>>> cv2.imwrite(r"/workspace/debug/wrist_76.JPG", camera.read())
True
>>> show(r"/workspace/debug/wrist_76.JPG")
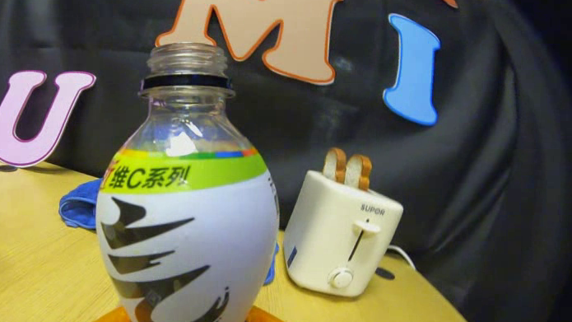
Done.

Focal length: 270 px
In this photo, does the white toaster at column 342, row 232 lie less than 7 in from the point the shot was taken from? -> Nope.
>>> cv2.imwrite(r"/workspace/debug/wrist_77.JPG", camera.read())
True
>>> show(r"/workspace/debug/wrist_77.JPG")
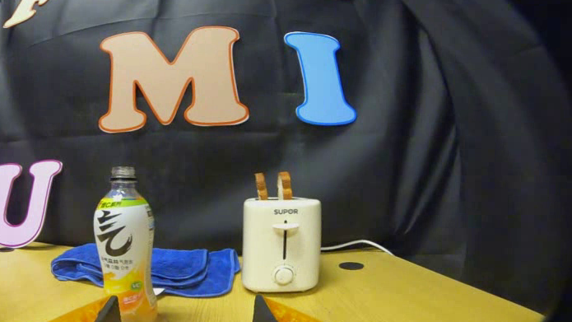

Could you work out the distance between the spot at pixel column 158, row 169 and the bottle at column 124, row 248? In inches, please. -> 16.3
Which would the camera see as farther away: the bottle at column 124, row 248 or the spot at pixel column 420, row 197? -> spot at pixel column 420, row 197
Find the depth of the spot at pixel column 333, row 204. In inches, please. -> 24.6
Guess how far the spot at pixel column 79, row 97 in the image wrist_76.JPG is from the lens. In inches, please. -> 18.9
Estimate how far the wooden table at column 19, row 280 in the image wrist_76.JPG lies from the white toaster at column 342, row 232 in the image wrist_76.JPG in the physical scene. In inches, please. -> 14.2
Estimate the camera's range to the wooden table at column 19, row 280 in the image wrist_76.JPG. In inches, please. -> 4.9
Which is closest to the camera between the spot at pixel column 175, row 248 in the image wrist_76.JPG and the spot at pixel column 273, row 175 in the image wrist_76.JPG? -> spot at pixel column 175, row 248 in the image wrist_76.JPG
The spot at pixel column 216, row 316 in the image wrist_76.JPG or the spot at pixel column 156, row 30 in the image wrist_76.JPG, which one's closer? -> spot at pixel column 216, row 316 in the image wrist_76.JPG
